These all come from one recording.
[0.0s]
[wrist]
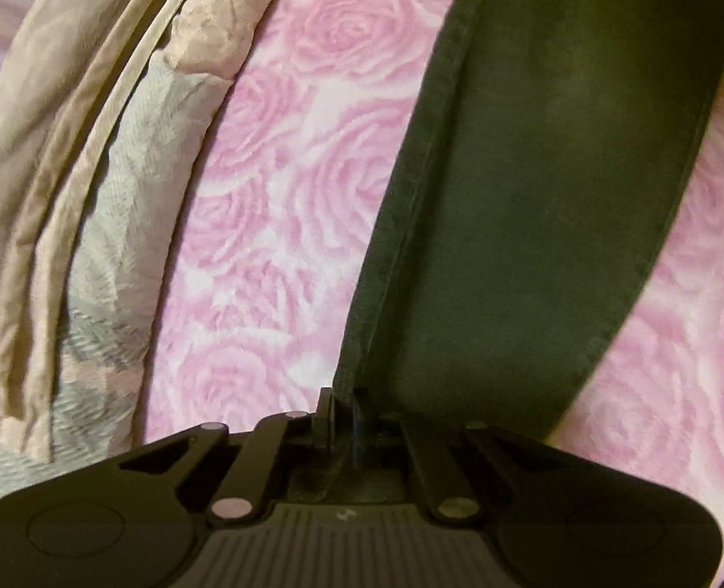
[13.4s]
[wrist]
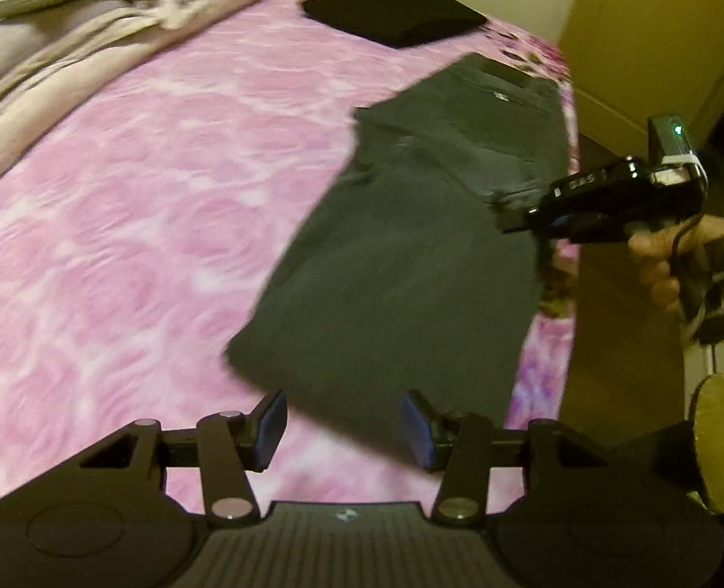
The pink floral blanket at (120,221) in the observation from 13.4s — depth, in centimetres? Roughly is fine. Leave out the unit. 34
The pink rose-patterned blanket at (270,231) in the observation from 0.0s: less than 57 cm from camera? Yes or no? yes
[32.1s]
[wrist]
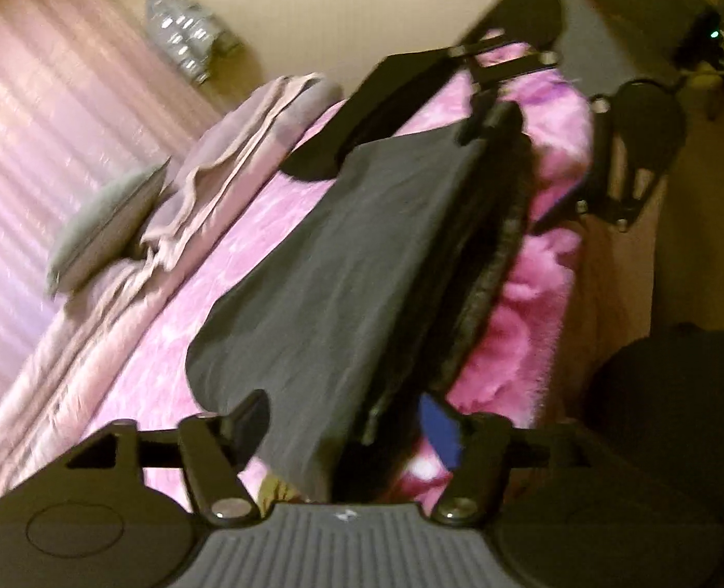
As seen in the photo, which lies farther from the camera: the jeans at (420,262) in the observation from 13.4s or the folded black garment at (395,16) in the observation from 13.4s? folded black garment
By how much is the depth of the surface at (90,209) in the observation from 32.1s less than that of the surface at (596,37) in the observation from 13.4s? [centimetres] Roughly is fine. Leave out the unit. 54
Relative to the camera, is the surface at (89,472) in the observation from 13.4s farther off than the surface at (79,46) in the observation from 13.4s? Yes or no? no
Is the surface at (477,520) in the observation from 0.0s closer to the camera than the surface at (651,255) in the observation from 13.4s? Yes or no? yes
